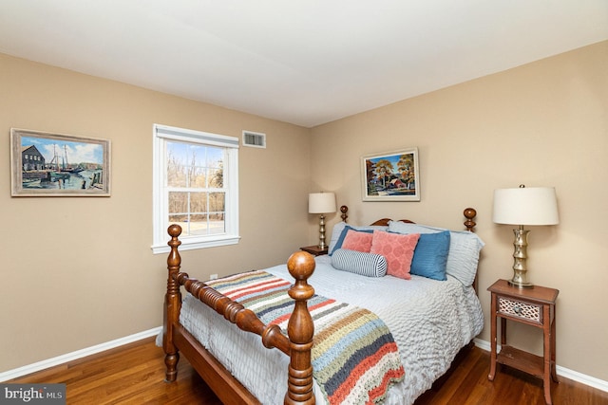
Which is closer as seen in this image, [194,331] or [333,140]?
[194,331]

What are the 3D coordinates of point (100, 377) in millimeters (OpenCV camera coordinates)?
(-1563, 1348, 2105)

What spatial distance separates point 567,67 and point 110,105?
12.5 feet

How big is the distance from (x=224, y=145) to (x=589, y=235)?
3431 mm

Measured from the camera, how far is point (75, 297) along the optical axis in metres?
2.37

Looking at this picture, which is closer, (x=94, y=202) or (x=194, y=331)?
(x=194, y=331)

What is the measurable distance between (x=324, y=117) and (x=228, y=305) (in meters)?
2.92

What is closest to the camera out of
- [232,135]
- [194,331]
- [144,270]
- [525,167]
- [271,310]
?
[271,310]

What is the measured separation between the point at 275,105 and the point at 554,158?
8.74ft

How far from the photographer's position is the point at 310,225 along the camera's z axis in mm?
4223

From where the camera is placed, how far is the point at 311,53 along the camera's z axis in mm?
2109

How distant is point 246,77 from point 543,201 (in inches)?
100

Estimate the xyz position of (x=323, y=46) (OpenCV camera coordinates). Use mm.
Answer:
(143, -1148, 2021)

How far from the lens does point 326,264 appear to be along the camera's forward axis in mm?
2764

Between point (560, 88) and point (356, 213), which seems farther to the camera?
point (356, 213)

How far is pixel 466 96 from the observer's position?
8.53ft

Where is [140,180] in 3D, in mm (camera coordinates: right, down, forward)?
(-1613, -215, 2701)

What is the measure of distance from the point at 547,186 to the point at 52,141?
402cm

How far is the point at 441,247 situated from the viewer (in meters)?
2.32

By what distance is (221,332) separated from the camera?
5.40 ft

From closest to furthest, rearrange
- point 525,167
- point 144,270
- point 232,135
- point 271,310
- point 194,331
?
point 271,310
point 194,331
point 525,167
point 144,270
point 232,135

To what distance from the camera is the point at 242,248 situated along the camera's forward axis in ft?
11.3

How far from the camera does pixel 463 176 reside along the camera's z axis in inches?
104
